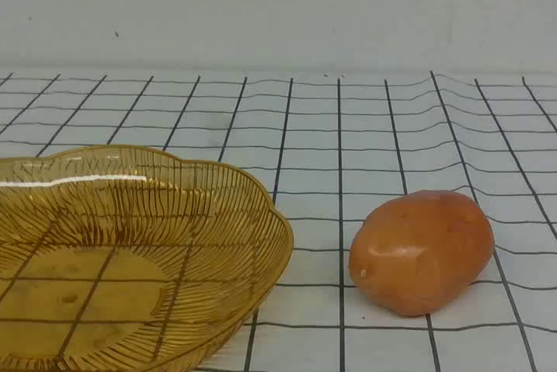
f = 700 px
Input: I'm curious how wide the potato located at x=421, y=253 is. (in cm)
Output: Around 8.4 cm across.
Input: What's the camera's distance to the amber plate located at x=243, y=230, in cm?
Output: Somewhere near 42.6 cm.
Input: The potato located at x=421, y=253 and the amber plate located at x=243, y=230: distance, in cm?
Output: Straight line: 12.2 cm.
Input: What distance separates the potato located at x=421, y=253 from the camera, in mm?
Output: Roughly 356 mm from the viewpoint.
